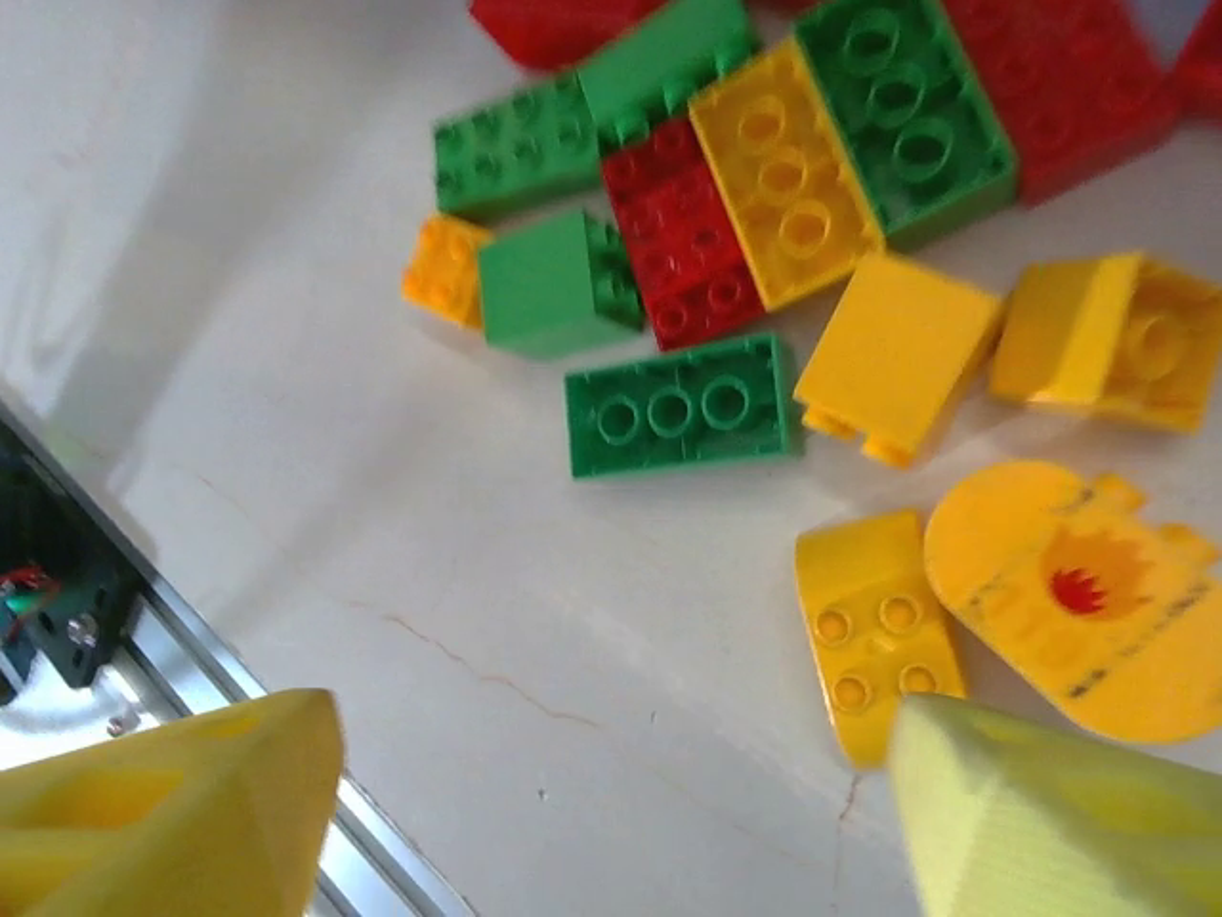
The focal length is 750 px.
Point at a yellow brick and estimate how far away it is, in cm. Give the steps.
Location: (909, 333)
Edge pixels: (858, 432), (940, 275)
Size in the image = sqrt((940 - 858)**2 + (432 - 275)**2) = 177 px
True size ~ 3.9 cm
Depth = focal length * true size / size in the image = 750 * 3.9 / 177 = 16.5 cm
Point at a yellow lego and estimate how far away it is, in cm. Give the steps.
Location: (804, 220)
Edge pixels: (724, 199), (841, 147)
Size in the image = sqrt((841 - 724)**2 + (199 - 147)**2) = 128 px
True size ~ 3.2 cm
Depth = focal length * true size / size in the image = 750 * 3.2 / 128 = 18.8 cm
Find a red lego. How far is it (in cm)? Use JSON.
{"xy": [1083, 100], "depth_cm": 16.4}
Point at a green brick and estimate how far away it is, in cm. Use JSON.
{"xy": [936, 161], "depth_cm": 17.9}
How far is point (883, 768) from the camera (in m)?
0.194
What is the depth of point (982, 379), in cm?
18.8
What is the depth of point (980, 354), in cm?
17.3
